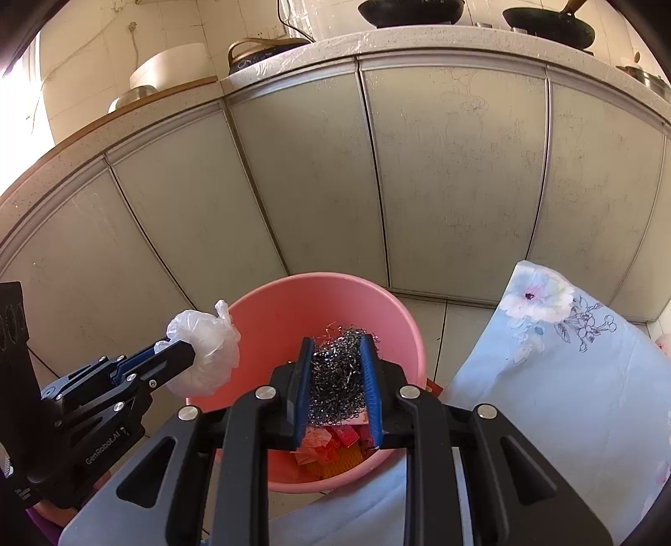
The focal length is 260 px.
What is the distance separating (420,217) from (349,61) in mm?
406

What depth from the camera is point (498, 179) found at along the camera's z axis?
0.452 m

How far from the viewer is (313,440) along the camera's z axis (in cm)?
27.4

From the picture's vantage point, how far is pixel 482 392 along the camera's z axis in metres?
0.155

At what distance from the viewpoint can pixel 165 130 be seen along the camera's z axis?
41.1 cm

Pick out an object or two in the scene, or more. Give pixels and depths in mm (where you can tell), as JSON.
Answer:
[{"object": "pale blue flowered cloth", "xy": [558, 370]}, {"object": "steel wool scourer", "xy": [336, 378], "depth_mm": 125}]

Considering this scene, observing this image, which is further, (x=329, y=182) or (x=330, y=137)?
(x=329, y=182)

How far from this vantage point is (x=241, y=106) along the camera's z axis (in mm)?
542

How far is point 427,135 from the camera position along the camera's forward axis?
45.8 cm

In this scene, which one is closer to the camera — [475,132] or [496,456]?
[496,456]

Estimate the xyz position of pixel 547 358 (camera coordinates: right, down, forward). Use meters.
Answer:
(0.178, 0.069, 0.155)

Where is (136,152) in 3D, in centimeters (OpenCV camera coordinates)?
(-41.1, -25.7, 36.4)

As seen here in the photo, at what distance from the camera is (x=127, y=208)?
0.380 m

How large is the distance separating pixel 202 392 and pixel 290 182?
0.628 m

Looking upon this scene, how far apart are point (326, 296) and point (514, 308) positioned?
0.203 meters

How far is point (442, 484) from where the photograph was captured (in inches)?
1.55

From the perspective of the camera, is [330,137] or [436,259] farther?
[436,259]

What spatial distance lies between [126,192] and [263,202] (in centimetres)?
44.1
